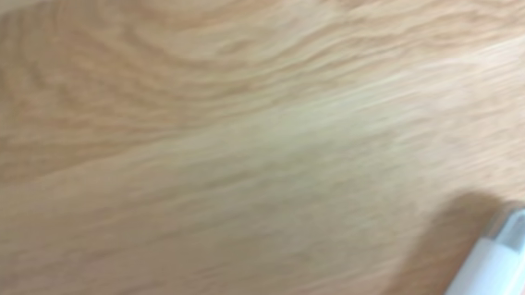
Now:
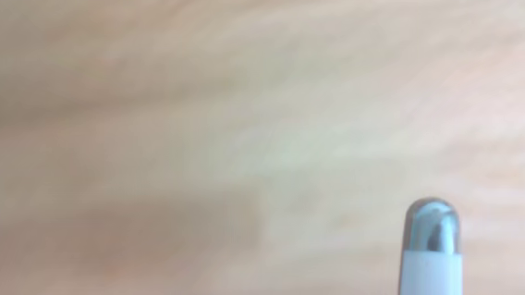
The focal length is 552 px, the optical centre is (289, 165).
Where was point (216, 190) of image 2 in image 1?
out of view
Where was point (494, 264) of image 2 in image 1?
out of view
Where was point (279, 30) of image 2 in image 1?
out of view
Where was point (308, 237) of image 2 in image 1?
out of view
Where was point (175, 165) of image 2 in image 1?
out of view
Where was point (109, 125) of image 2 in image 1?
out of view
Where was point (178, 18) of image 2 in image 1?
out of view
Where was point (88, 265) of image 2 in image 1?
out of view
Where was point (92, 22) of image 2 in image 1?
out of view
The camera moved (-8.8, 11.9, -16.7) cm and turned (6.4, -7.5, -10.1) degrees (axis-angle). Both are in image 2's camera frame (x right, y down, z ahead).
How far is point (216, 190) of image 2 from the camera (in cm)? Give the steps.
Same point in image 1: out of view, so can't triangulate
Depth by eye ~ 31.3 cm
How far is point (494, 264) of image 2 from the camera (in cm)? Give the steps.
Same point in image 1: out of view, so can't triangulate
Depth by eye ~ 28.9 cm
